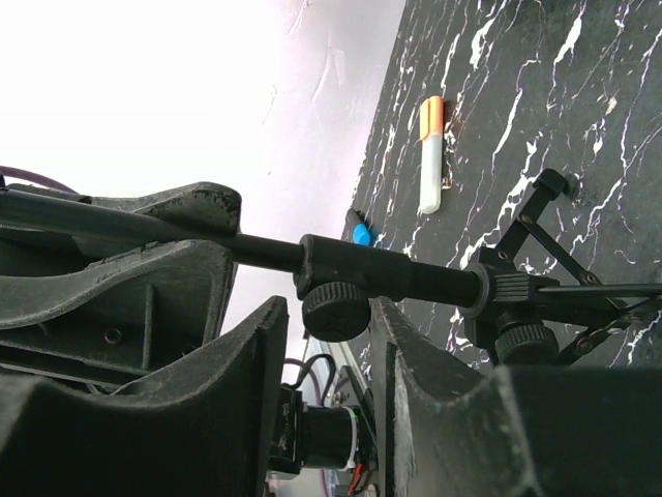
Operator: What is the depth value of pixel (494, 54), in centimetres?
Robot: 36.3 centimetres.
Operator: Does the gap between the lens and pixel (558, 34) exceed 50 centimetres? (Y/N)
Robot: N.
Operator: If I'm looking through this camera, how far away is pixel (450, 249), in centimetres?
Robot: 37.4 centimetres.
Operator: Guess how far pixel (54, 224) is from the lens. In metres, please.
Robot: 0.134 metres.
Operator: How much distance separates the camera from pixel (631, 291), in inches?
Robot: 6.1 inches.
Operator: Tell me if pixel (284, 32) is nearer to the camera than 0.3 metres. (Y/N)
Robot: N.
